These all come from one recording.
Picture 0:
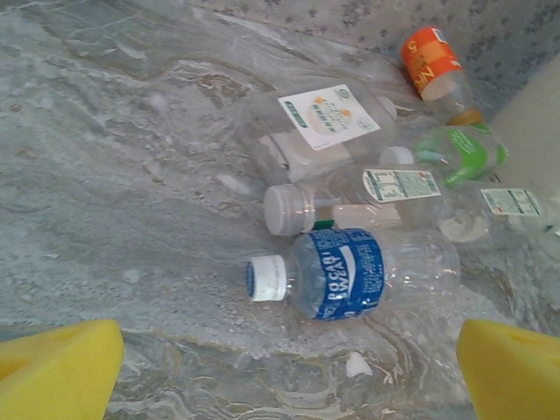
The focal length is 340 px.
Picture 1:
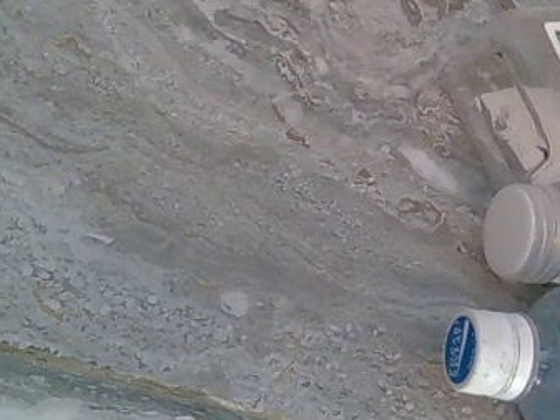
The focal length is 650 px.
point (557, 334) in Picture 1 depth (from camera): 8.4 inches
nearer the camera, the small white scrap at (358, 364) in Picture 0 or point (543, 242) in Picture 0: the small white scrap at (358, 364) in Picture 0
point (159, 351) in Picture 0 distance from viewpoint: 8.8 inches
